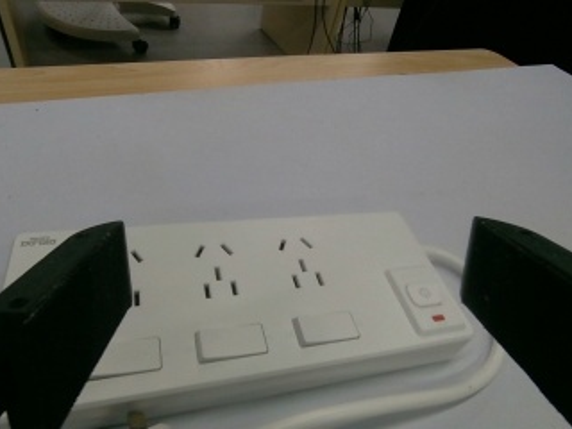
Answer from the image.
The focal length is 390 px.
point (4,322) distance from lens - 5.7 centimetres
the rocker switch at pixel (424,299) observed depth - 20.1 centimetres
